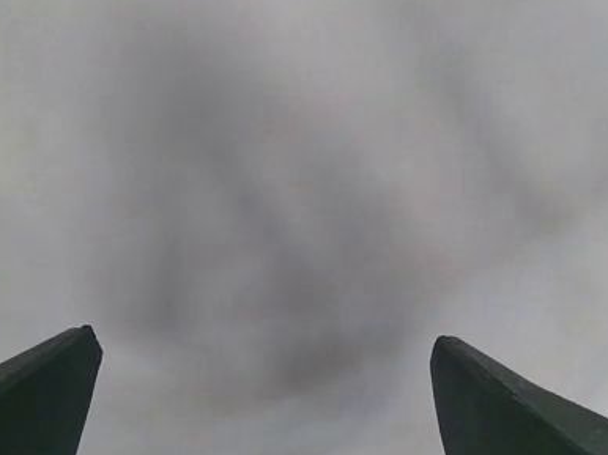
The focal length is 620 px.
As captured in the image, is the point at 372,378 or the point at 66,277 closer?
the point at 66,277

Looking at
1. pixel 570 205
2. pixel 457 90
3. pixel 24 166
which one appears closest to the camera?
pixel 24 166

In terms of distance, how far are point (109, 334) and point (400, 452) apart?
12.5 centimetres

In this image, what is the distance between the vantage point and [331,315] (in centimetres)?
22.0

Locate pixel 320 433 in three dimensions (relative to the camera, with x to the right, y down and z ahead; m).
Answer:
(0.006, 0.080, 0.234)

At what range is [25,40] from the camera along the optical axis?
0.175 metres

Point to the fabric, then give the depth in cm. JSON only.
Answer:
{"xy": [289, 81], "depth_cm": 19.3}

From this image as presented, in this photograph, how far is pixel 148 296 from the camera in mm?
204

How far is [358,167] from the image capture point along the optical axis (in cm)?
20.6

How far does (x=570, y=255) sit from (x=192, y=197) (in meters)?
0.141

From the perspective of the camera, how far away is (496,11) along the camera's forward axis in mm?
200

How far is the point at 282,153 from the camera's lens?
199 mm

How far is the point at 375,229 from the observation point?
21.3 centimetres

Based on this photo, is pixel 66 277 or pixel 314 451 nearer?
pixel 66 277

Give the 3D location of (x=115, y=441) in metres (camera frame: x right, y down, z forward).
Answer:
(-0.069, 0.078, 0.217)

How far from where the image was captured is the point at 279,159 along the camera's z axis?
19.9 centimetres

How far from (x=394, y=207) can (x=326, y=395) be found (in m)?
0.076

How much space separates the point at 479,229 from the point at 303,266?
0.212 ft
